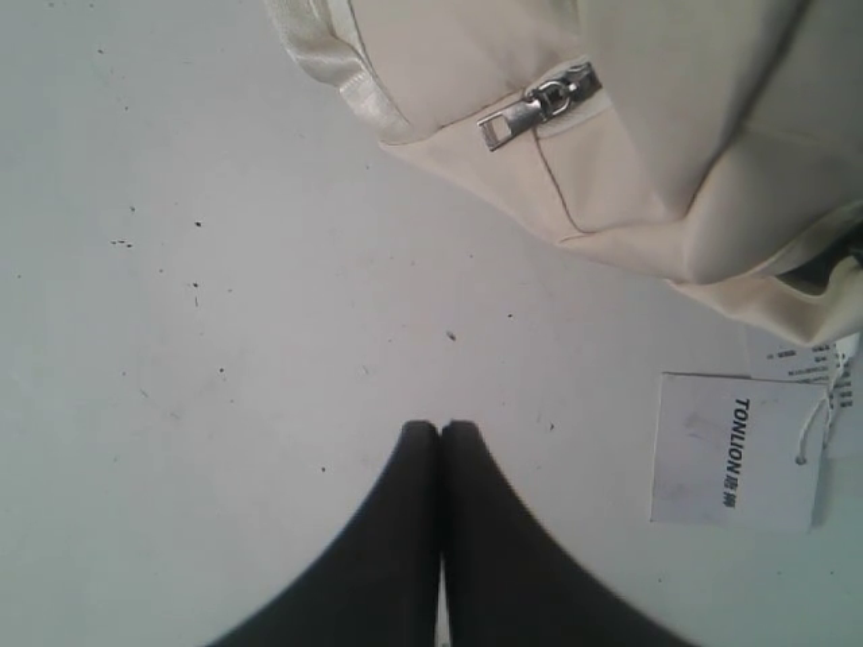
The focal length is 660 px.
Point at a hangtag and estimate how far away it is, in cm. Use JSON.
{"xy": [726, 471], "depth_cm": 29.3}
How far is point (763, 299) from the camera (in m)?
0.19
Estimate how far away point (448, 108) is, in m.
0.21
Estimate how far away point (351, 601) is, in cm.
6.6
